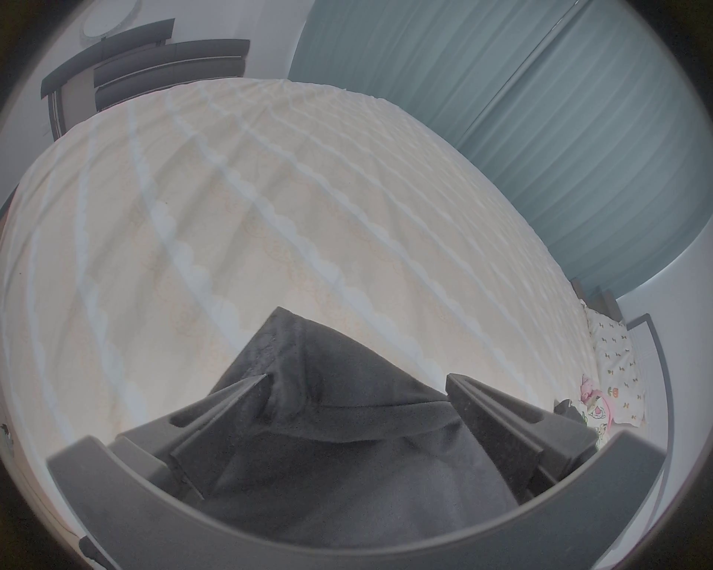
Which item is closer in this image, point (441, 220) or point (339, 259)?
point (339, 259)

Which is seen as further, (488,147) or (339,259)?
(488,147)

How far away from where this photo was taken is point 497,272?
27.6 cm

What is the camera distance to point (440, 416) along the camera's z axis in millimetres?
108

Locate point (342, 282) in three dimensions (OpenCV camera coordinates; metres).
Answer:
(-0.010, -0.001, 0.147)

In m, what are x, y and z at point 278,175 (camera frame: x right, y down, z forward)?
(-0.080, -0.113, 0.175)

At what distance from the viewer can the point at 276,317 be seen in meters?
0.112

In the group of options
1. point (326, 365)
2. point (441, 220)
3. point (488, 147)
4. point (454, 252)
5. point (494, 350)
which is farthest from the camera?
point (488, 147)

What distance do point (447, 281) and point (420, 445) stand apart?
0.160m

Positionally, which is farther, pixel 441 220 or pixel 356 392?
pixel 441 220

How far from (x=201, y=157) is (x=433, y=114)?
142.4cm

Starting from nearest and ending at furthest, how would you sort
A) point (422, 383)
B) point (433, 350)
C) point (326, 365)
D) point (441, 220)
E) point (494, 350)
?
point (326, 365), point (422, 383), point (433, 350), point (494, 350), point (441, 220)

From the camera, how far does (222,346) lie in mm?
94

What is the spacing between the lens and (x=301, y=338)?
0.105 m

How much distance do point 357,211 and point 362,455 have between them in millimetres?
204

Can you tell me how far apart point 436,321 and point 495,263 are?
0.221 m

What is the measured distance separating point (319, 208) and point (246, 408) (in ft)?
0.545

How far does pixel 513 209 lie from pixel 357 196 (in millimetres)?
906

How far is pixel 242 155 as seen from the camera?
17.0 cm

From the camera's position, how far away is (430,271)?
0.646 ft

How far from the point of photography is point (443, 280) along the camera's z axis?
7.86 inches

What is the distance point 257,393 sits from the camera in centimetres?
7.6

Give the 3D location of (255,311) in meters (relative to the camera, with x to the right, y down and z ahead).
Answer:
(-0.062, 0.016, 0.111)
